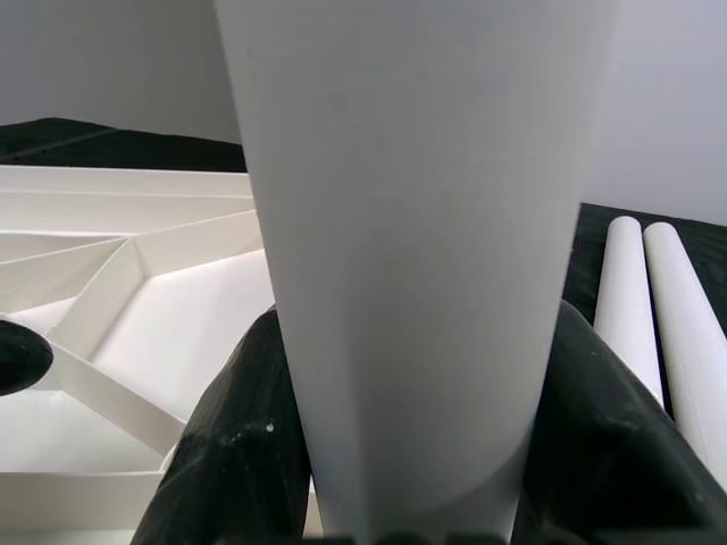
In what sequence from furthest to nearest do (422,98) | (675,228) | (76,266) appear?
(675,228)
(76,266)
(422,98)

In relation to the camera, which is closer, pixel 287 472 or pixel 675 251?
pixel 287 472

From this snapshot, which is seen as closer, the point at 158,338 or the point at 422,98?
the point at 422,98

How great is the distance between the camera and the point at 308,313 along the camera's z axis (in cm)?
5.6

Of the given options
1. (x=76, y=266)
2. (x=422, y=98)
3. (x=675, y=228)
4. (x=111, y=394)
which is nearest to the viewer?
(x=422, y=98)

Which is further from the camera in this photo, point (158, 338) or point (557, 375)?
point (158, 338)

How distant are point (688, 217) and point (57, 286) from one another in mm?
544

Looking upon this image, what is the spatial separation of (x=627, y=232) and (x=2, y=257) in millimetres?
492

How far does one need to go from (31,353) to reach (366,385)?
10.5cm

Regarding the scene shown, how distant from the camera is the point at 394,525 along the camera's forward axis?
65mm

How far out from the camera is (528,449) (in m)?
0.065

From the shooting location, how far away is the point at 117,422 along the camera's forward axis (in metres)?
0.210

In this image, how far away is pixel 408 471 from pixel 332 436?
1.1 centimetres

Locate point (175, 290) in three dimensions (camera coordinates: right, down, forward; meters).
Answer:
(-0.126, 0.017, 0.308)

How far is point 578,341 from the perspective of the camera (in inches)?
2.52

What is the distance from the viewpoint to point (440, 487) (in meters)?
0.061

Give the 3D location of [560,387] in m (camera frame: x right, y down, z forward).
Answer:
(0.026, 0.016, 0.060)

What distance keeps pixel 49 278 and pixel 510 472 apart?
310 millimetres

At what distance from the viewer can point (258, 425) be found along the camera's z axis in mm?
57

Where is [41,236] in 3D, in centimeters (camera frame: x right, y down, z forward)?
(-21.7, -1.9, 30.8)

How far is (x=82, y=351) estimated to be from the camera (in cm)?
24.6

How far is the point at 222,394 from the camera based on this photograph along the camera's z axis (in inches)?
2.40

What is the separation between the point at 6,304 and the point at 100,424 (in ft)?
0.378
